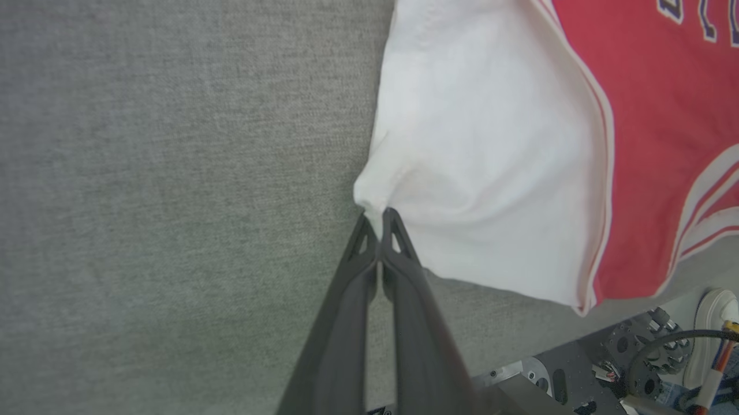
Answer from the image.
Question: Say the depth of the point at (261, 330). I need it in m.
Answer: 0.105m.

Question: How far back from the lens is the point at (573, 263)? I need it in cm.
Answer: 14.2cm.

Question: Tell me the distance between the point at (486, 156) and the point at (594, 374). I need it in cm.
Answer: 48.4cm.

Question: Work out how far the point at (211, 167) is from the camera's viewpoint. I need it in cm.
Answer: 9.3cm.

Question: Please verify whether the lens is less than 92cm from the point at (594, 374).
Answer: Yes.

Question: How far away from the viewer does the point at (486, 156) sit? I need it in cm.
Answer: 11.7cm.

